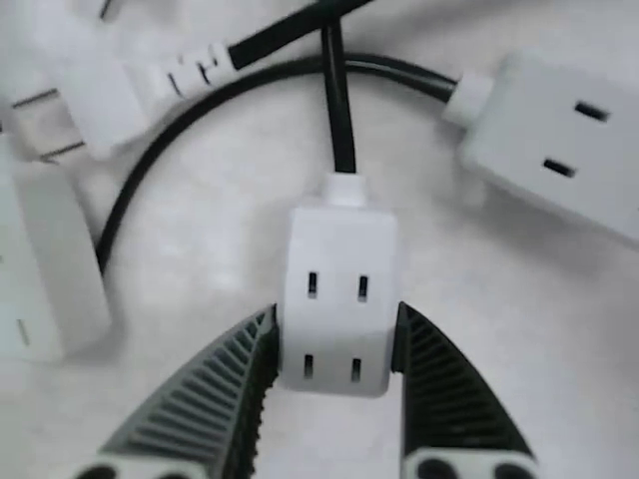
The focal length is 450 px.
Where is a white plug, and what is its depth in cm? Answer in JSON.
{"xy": [337, 311], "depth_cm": 10.6}
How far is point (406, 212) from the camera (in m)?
0.111
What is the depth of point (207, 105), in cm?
10.1
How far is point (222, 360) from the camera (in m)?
0.100
